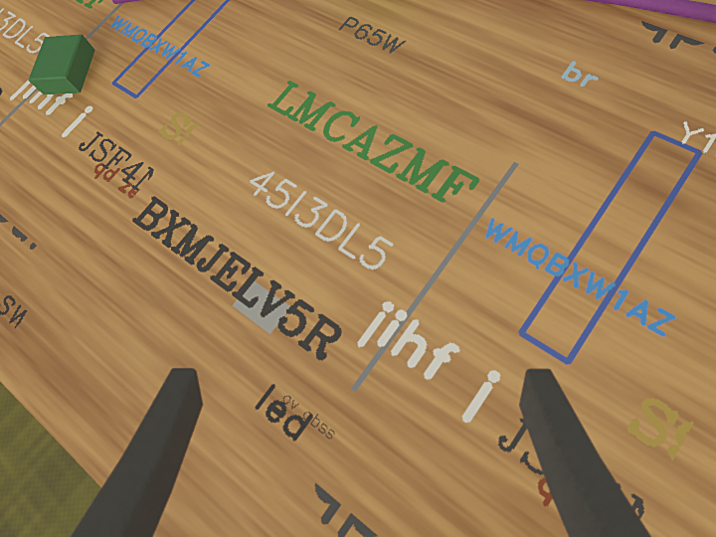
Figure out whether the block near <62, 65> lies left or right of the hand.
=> left
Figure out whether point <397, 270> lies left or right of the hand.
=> right
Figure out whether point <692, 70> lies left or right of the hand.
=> right
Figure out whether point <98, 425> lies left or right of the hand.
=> left
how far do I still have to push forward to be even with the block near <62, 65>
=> about 7.0 in
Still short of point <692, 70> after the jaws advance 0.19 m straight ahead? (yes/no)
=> no
